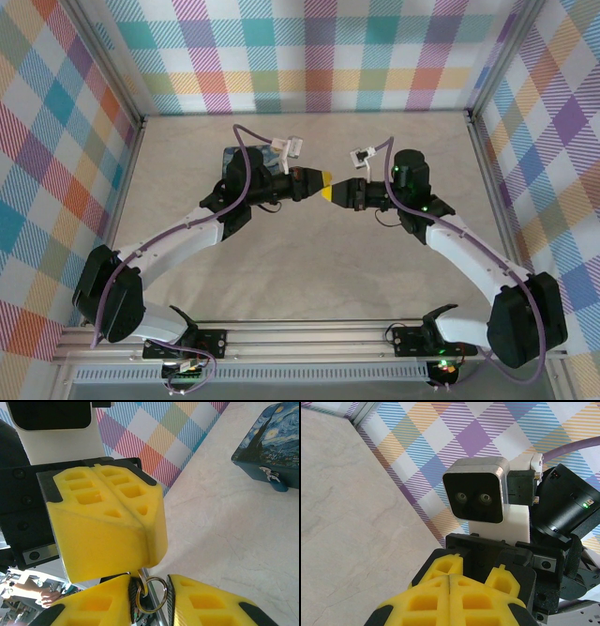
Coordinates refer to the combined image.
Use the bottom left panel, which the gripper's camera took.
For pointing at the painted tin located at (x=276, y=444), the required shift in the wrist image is up.
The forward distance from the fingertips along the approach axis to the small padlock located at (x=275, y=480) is 25.5 centimeters.
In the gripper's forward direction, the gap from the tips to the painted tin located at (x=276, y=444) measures 26.0 centimeters.
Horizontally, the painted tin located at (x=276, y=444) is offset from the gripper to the right.
